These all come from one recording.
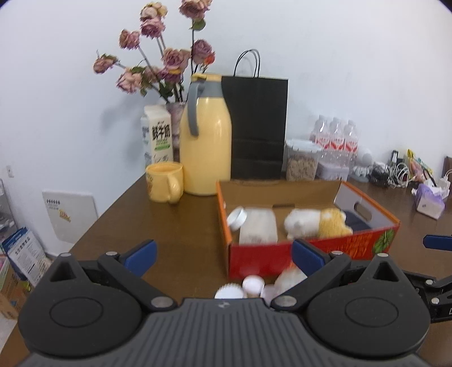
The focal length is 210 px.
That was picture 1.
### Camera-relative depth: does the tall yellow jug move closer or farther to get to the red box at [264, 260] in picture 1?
closer

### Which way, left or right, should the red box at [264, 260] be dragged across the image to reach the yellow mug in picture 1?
left

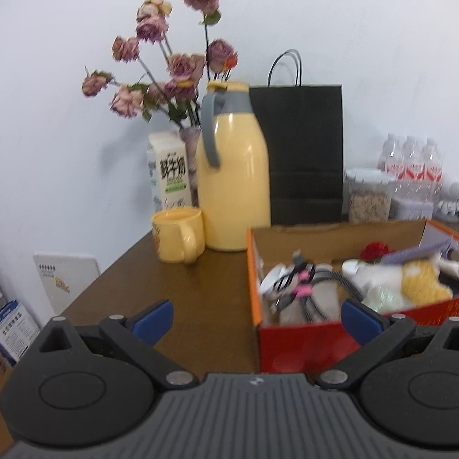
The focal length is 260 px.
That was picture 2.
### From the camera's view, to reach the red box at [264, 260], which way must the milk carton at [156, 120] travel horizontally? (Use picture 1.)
right

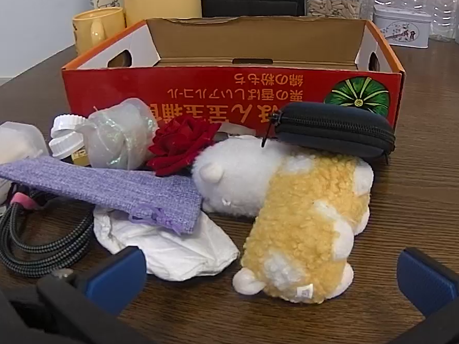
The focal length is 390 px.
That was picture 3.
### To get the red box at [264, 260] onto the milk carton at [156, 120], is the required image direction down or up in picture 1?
up

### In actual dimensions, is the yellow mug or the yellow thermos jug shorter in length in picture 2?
yellow mug

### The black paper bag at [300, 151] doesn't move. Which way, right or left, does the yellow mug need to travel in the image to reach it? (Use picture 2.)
right

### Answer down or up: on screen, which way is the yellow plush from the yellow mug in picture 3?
down

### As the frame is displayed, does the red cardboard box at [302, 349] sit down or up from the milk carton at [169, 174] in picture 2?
down

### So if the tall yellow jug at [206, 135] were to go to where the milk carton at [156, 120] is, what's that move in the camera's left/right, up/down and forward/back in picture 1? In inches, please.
6.0 left / 2.7 up / 2.5 forward

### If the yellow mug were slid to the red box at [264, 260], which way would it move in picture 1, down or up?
down

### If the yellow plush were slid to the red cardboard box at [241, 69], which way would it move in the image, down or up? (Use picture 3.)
up

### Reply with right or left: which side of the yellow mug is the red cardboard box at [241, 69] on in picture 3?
right

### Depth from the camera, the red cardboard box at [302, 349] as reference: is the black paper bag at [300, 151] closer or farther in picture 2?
farther

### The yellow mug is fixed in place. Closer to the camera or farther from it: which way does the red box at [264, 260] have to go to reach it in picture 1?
farther

